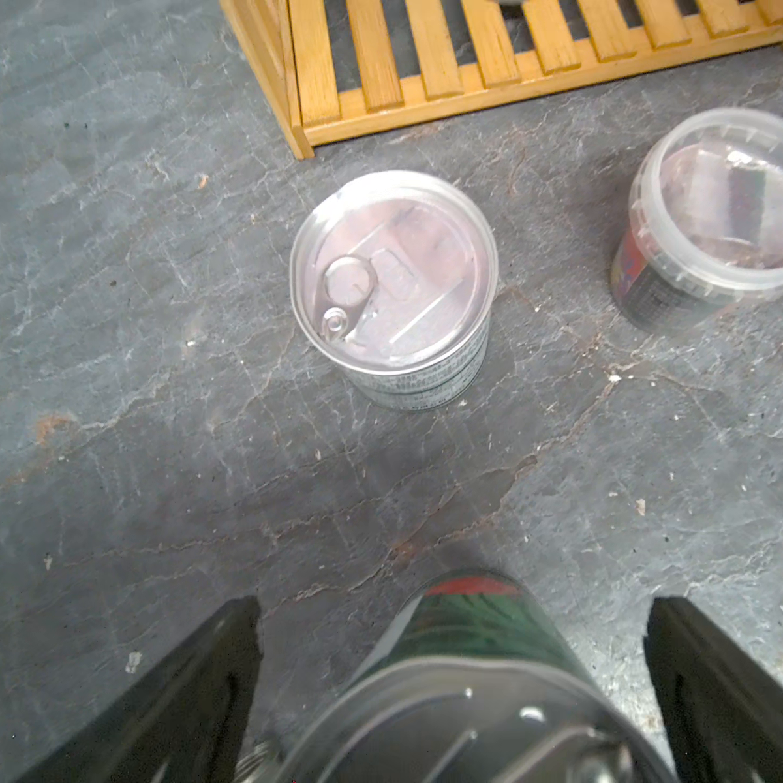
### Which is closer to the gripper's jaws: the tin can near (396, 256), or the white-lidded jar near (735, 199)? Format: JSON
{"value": "tin can"}

